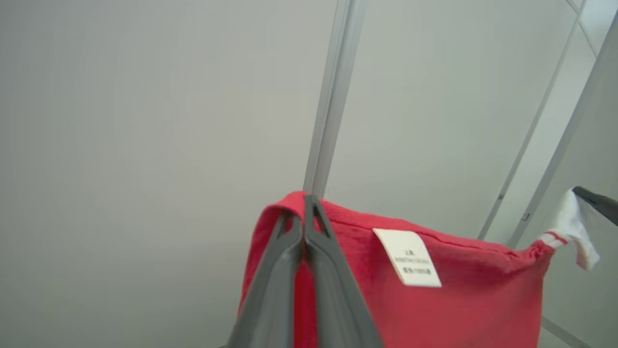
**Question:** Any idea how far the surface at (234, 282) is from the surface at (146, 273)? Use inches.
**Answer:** 7.7

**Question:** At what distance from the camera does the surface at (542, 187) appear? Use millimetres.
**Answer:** 926

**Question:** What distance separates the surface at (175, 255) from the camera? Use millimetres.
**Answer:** 474

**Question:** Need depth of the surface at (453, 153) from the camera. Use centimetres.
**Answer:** 84.0

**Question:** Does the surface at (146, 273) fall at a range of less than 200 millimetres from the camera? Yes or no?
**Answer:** no

